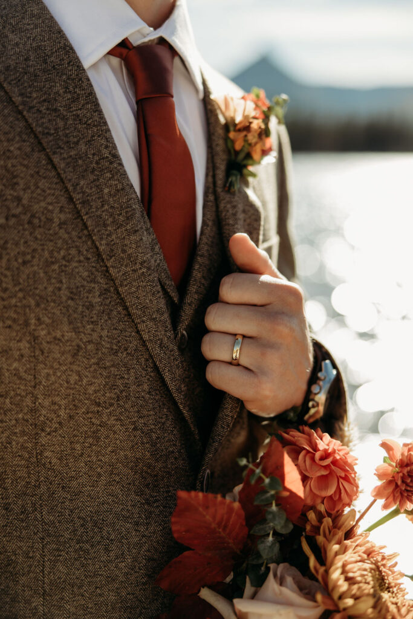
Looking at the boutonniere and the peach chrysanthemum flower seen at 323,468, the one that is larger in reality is the boutonniere.
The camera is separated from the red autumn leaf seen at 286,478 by 58.3 centimetres.
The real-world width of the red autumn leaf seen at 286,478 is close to 4.8 centimetres.
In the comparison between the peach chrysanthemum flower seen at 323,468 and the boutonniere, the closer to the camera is the peach chrysanthemum flower.
